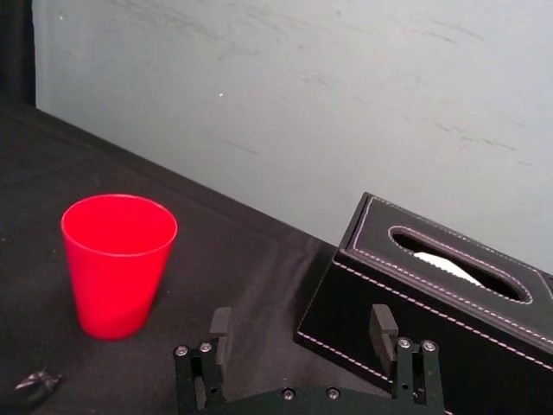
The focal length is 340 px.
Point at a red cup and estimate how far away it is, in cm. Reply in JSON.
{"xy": [119, 264], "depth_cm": 18.2}
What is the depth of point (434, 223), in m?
0.317
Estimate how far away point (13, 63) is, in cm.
73.2
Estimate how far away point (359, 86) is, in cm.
60.7
